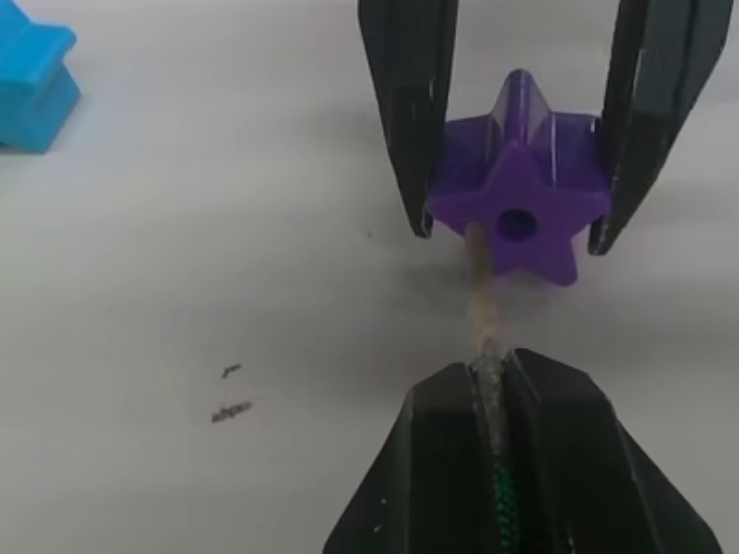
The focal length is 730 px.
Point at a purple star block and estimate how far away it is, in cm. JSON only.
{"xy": [519, 173], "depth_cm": 12.4}
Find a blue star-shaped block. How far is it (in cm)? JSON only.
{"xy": [0, 80], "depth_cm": 17.7}
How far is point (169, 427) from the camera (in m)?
0.133
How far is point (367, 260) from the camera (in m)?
0.158
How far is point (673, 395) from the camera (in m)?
0.131
